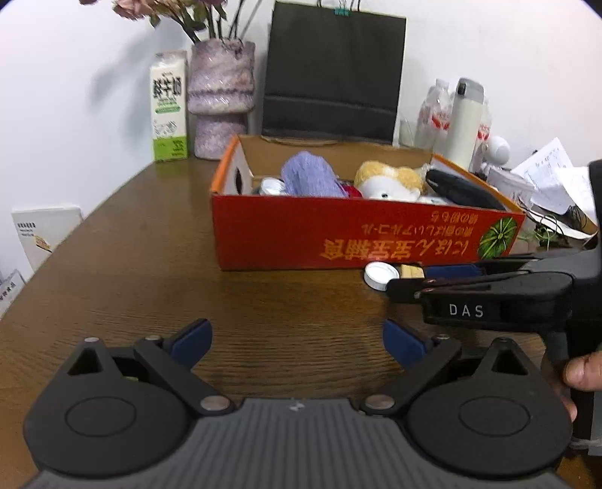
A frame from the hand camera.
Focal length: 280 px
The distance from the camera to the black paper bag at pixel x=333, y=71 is 43.3 cm.
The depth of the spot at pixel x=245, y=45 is 40.5 cm.
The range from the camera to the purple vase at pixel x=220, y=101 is 44.0 cm.
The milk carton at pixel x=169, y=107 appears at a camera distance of 45.8 cm.
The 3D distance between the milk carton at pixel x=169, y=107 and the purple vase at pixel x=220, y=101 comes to 11.6 cm.
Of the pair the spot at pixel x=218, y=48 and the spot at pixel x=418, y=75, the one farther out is the spot at pixel x=418, y=75.
